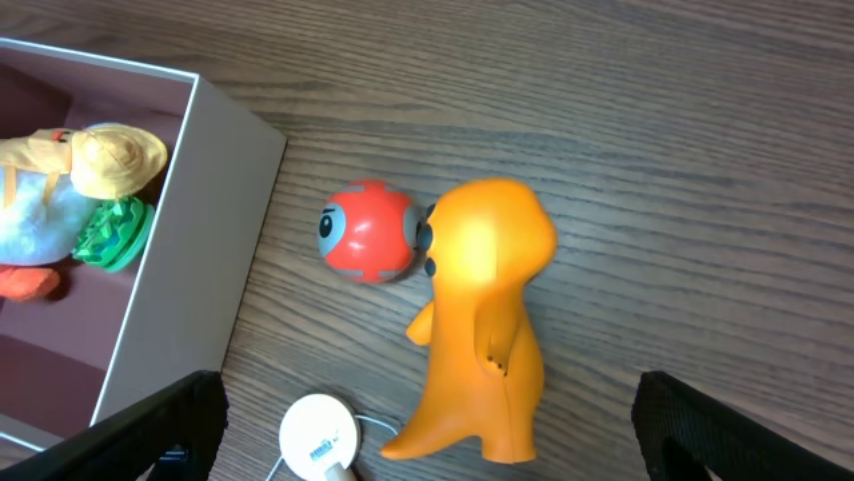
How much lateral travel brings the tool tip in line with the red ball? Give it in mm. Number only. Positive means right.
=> -29
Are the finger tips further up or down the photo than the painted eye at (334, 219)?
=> down
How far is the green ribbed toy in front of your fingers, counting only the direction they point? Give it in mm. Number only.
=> 173
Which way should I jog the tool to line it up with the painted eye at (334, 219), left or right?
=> left
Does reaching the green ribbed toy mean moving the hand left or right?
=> left
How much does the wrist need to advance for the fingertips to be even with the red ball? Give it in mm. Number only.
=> 137
